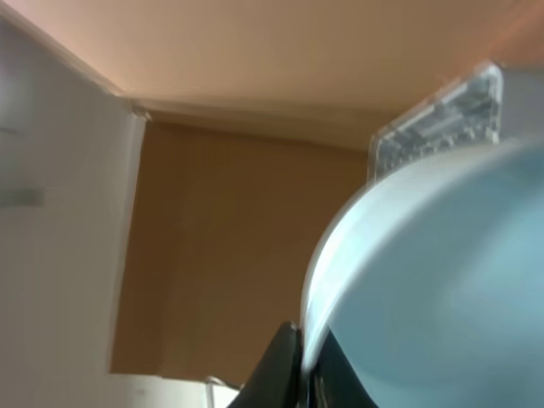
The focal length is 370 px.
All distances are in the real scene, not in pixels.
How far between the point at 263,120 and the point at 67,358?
2482mm

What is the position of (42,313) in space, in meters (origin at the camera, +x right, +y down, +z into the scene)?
(-1.530, 0.733, 2.590)

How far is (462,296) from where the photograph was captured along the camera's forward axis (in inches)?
5.01

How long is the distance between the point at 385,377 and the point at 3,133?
312.4 centimetres

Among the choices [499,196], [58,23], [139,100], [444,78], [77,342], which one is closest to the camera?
[499,196]

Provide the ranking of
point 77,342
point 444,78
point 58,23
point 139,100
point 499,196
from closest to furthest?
point 499,196 < point 58,23 < point 444,78 < point 139,100 < point 77,342

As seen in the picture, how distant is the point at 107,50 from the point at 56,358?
260.0 centimetres

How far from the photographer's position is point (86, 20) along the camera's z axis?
574mm

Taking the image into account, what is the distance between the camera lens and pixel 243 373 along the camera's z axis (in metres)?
0.862

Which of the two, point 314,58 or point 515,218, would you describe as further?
point 314,58

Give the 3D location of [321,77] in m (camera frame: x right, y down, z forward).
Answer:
(0.094, -0.238, 0.684)

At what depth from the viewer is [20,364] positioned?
2.571 metres

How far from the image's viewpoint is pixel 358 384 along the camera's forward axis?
0.061 m

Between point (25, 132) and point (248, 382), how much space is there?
309.4 centimetres

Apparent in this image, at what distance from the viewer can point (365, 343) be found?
130 millimetres

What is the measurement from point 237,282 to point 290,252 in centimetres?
14.9

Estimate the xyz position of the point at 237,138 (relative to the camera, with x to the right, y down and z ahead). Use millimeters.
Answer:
(-86, -168, 960)

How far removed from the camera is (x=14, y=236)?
259.3cm

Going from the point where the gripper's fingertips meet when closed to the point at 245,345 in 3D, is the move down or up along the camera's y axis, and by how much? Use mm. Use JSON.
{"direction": "down", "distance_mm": 297}

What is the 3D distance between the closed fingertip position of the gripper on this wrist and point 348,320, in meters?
0.041

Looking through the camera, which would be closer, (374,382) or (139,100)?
(374,382)

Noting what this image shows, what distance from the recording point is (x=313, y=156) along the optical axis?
96.4cm

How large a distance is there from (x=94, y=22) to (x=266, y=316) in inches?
26.68

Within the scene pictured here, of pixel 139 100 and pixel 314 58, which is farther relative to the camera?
pixel 139 100

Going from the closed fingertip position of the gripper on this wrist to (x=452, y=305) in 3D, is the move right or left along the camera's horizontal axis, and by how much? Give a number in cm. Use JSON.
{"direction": "right", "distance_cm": 5.8}

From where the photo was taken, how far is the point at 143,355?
86.3cm

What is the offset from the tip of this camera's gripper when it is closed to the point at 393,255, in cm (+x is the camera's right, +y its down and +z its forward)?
(3.6, -1.6, 3.4)
